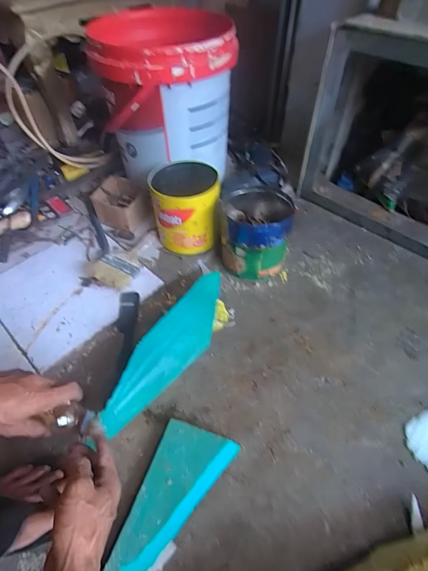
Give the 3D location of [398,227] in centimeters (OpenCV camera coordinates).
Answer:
(45.1, -14.2, 79.8)

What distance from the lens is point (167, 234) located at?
2.421 ft

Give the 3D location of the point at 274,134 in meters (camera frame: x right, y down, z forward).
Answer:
(0.199, -0.499, 1.079)

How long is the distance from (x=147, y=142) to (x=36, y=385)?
539mm

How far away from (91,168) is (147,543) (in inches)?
34.22

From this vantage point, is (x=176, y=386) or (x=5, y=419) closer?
(x=5, y=419)

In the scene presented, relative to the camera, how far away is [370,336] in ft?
2.107

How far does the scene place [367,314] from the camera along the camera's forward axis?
0.674 m

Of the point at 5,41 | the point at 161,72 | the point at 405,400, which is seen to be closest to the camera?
the point at 405,400

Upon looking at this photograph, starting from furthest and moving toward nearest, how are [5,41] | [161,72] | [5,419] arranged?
1. [5,41]
2. [161,72]
3. [5,419]

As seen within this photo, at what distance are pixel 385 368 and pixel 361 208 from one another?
0.434 metres

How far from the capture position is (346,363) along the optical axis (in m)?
0.605

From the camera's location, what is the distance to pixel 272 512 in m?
0.459

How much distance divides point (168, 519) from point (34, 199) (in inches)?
30.56

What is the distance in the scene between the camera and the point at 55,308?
2.213 feet

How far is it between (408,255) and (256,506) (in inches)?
24.90

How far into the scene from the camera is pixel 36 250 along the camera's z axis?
2.543ft

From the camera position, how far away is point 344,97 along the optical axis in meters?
0.754

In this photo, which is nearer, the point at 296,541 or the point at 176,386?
the point at 296,541

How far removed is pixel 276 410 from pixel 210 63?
2.118ft

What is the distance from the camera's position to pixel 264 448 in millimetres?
514

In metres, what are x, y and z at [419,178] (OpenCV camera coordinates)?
(0.484, -0.252, 0.771)

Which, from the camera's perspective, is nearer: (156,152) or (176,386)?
(176,386)
